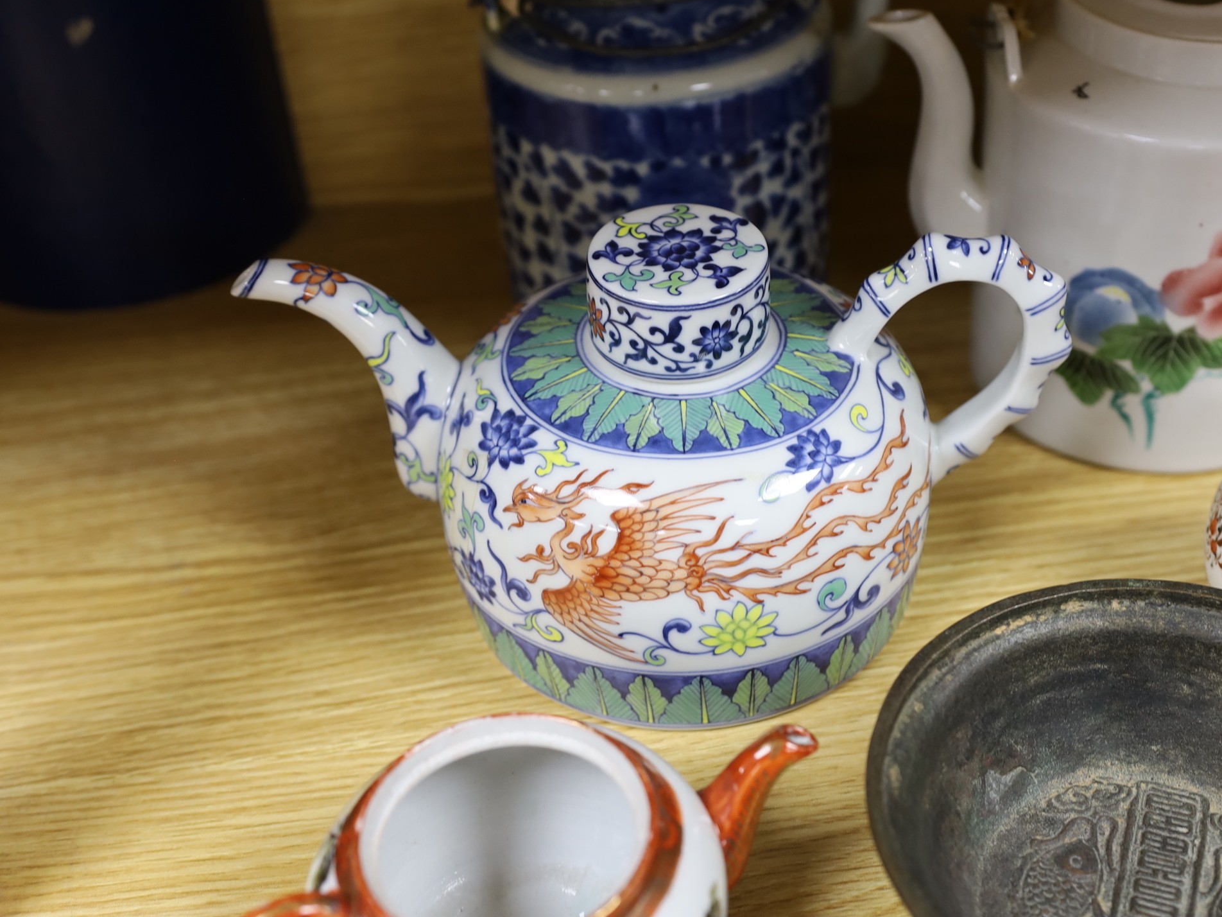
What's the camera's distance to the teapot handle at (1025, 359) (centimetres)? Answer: Around 52.8 centimetres.
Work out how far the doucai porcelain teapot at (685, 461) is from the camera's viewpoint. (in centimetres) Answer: Looks like 48.9 centimetres.
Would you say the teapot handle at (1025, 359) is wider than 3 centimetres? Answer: yes
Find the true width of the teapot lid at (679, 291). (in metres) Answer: 0.043 metres or so.
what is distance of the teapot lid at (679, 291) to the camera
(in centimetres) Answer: 48.9 centimetres from the camera.
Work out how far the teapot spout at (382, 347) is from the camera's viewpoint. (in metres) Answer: That's 0.527 metres.
